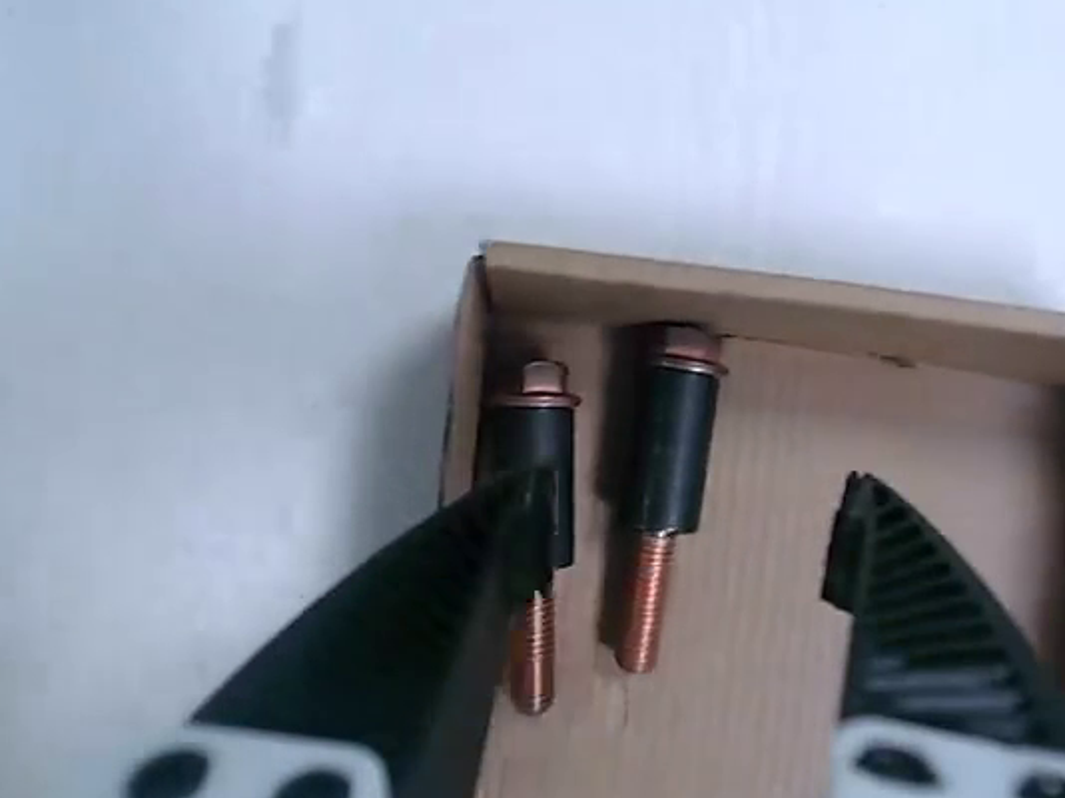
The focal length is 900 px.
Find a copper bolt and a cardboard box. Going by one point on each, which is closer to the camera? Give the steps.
Copper bolt: pixel (655, 553), depth ≈ 19.3 cm
Cardboard box: pixel (1054, 437), depth ≈ 21.8 cm
Comparison: 19.3 < 21.8
Answer: copper bolt
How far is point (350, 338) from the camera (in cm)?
20.0
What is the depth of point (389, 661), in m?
0.09
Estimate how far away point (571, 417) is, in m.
0.19
